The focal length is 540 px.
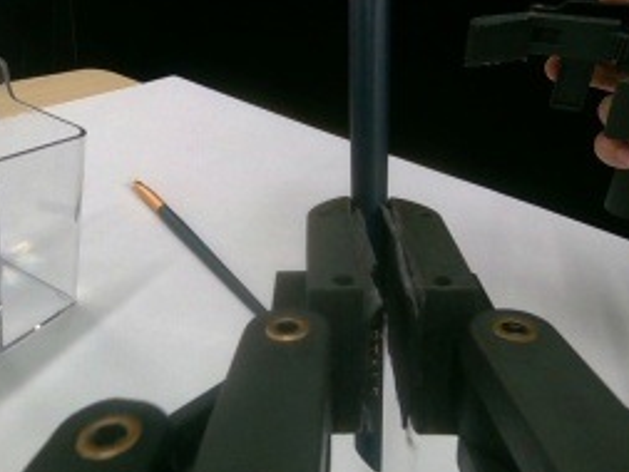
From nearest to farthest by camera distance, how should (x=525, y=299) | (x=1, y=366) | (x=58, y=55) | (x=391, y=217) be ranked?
(x=391, y=217), (x=1, y=366), (x=525, y=299), (x=58, y=55)

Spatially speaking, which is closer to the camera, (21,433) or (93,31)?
(21,433)

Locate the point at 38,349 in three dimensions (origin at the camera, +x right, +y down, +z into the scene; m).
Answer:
(-0.113, 0.046, 0.223)

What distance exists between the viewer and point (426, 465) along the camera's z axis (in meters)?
0.219

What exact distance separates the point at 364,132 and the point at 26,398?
17.8 centimetres

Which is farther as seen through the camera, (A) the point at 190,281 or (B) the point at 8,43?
(B) the point at 8,43

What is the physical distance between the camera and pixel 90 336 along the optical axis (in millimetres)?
236

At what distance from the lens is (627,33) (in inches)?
10.22

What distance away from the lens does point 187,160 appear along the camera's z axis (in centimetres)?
40.4

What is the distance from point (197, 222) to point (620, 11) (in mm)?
264

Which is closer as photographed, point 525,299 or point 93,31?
point 525,299

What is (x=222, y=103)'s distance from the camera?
0.528 metres

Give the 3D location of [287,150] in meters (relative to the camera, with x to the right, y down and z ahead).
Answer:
(-0.024, -0.074, 0.465)

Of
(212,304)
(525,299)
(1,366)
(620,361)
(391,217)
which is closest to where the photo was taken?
(391,217)

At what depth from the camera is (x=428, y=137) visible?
87.5 centimetres

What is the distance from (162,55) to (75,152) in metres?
1.005

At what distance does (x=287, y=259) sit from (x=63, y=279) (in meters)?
0.127

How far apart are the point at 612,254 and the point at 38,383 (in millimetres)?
423

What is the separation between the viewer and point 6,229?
0.625 feet

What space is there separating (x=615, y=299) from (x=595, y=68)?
169mm

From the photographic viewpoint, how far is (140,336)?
24.3cm

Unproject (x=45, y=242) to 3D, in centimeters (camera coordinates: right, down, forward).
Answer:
(-10.6, 0.2, 21.3)

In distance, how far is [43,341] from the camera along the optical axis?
0.745 feet
